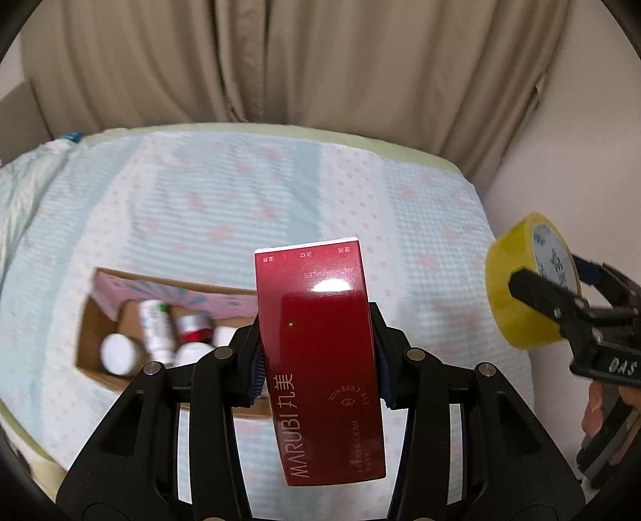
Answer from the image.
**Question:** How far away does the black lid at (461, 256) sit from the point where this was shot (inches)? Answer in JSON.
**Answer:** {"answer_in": null}

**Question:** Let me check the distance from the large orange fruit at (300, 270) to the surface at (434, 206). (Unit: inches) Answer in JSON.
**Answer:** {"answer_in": null}

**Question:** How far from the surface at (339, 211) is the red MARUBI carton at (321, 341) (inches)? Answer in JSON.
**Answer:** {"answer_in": 18.4}

